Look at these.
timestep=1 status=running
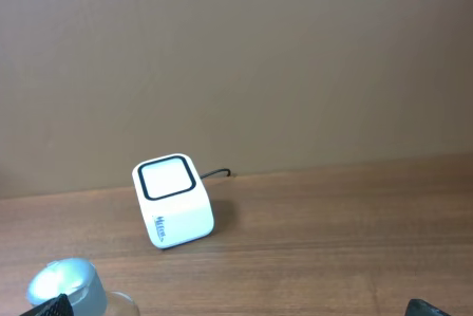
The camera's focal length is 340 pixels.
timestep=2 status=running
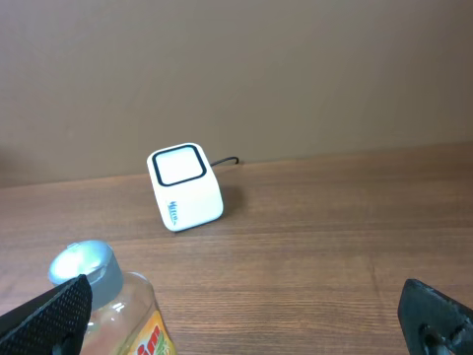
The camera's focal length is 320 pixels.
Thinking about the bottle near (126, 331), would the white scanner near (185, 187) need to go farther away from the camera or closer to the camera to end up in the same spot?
Closer
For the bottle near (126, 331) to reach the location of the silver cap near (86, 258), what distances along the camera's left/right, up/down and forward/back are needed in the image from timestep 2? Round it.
Left 2 centimetres, up 4 centimetres, back 1 centimetre
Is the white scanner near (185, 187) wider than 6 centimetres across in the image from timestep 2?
Yep
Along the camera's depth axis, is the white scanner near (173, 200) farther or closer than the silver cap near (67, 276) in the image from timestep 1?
Farther
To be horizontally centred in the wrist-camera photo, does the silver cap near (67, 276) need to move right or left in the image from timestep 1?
Right
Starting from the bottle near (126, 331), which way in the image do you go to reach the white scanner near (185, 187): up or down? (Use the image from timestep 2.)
Up
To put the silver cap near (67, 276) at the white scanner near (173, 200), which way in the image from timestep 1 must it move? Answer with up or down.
Up
